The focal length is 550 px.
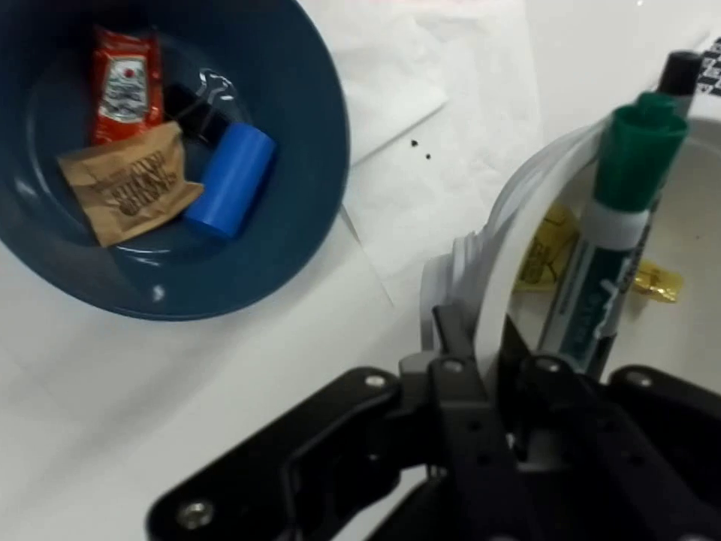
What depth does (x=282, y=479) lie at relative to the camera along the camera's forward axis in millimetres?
91

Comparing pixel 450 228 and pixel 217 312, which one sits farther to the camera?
pixel 450 228

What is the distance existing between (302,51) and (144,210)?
0.368 feet

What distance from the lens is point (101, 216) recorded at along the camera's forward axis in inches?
10.77

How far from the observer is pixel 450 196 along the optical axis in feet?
1.387

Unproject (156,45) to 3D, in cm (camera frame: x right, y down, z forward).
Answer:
(-9.9, -10.9, 27.0)

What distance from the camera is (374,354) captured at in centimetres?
39.7

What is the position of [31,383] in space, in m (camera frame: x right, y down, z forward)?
(-0.159, 0.055, 0.271)

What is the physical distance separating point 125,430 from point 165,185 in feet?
0.431

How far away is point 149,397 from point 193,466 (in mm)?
50

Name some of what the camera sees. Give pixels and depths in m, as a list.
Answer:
- round dark-blue bowl [294, 203]: 0.295 m
- green-capped marker [611, 228]: 0.149 m

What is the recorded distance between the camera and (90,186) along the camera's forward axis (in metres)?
0.269

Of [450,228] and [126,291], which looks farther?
[450,228]

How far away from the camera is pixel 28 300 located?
26.9 cm

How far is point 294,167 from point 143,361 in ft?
0.435

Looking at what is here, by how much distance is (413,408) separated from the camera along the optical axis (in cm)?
12.0

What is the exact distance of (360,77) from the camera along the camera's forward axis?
0.367 m

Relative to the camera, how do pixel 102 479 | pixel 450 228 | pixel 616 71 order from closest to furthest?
pixel 102 479 → pixel 450 228 → pixel 616 71
